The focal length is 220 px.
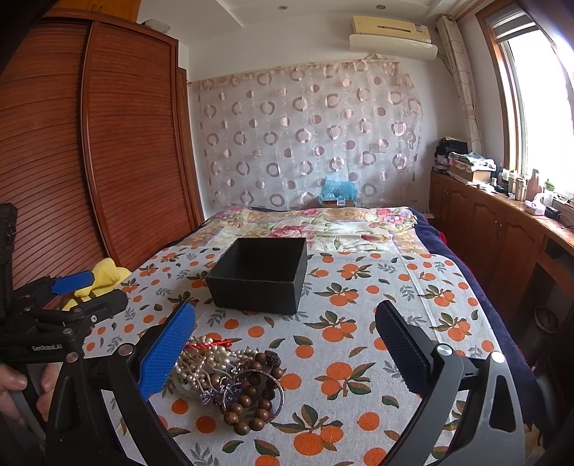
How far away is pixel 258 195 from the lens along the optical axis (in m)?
2.258

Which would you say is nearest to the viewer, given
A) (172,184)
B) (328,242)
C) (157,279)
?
(157,279)

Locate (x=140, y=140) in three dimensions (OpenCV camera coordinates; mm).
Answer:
(-767, -535, 889)

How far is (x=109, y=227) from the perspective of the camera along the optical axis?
76.0 cm

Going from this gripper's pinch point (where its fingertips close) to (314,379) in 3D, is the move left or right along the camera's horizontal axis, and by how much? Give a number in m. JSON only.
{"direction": "right", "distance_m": 0.028}

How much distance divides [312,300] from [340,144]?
1954 millimetres

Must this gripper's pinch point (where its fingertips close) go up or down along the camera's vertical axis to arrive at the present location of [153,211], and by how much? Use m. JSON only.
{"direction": "up", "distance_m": 0.205}

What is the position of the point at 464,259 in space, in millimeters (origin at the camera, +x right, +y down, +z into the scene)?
(1361, 135, 1282)

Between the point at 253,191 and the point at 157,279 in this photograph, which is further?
the point at 253,191

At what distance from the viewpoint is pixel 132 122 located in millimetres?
804

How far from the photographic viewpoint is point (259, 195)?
225.6 cm

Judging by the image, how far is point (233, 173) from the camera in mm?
2198

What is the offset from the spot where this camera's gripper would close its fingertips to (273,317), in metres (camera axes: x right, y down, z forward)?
(-0.018, 0.067, 0.163)

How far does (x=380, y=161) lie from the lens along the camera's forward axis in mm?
1873

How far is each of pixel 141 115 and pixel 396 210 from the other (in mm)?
1682

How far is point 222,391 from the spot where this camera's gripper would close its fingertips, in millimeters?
135

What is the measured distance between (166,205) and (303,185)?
53.53 inches

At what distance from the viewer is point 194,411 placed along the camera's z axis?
0.536 ft

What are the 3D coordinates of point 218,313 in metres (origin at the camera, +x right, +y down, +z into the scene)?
(-0.100, 0.105, 0.306)

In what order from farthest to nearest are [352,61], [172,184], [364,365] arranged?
[352,61], [172,184], [364,365]

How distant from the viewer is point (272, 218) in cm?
149.3

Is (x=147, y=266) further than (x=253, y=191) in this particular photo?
No

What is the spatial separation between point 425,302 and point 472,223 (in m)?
1.470

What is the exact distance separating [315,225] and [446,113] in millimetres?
1860

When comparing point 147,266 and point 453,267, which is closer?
point 453,267

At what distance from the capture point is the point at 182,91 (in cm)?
168.3

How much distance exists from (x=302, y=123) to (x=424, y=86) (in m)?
1.329
